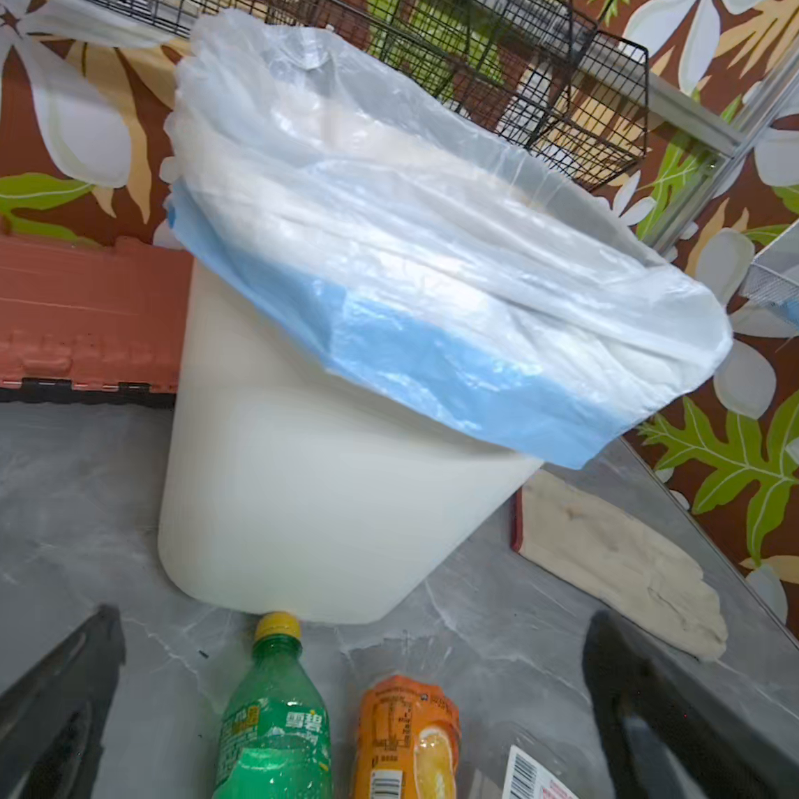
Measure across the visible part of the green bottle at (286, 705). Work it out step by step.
Real size ≈ 5.4 cm
Opposite edges: (227, 705), (324, 705)
Size in pixels = 324 - 227 = 97 px
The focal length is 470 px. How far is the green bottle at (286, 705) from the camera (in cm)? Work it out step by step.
Depth = focal length * real size / size in pixels = 470 * 5.4 / 97 = 26.2 cm
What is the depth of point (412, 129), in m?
0.34
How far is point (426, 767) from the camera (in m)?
0.25
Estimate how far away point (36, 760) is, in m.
0.07
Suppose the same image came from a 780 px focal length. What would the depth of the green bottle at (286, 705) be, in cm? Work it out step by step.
Depth = focal length * real size / size in pixels = 780 * 5.4 / 97 = 43.4 cm
